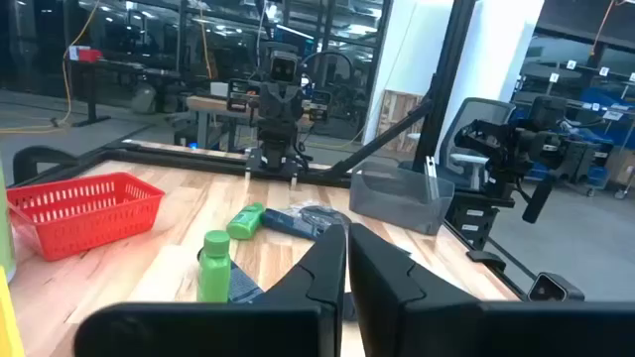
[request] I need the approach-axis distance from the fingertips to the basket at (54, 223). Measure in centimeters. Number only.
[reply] 21.0
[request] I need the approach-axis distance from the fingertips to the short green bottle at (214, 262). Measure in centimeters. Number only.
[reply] 15.3
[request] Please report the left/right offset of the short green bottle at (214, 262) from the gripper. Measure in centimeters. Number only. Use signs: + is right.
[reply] -10.7
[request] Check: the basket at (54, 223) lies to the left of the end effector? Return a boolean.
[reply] true
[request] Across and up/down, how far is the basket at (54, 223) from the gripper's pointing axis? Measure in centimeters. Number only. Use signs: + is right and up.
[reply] [-29.8, -10.5]
